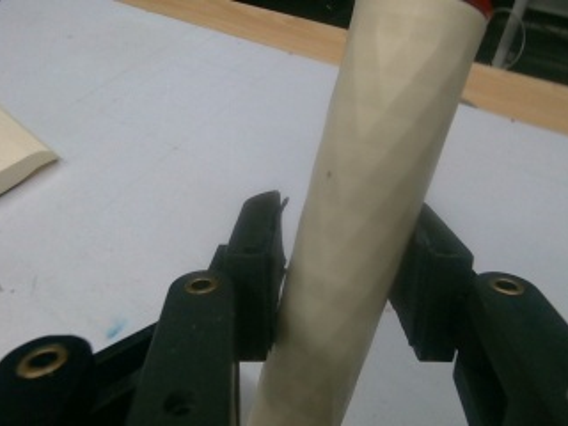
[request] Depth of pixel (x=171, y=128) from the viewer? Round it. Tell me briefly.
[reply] It's 12 inches away.
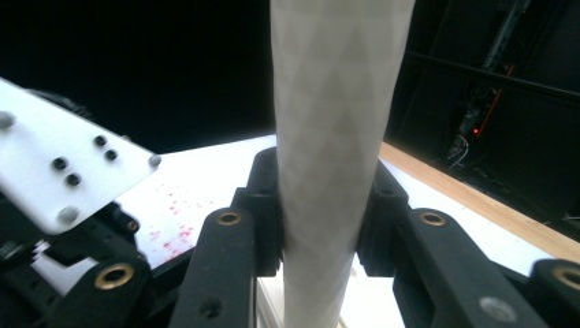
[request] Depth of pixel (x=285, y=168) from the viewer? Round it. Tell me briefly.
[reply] It's 3 inches away.
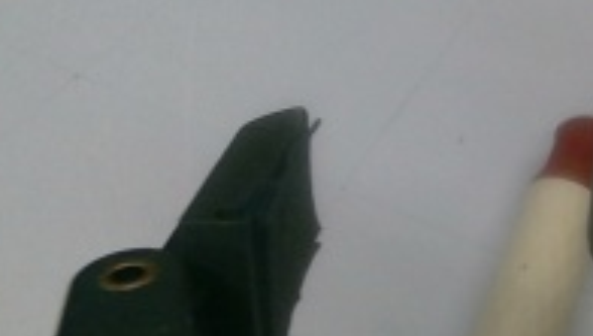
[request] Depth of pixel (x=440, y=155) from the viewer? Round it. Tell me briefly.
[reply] It's 9 inches away.
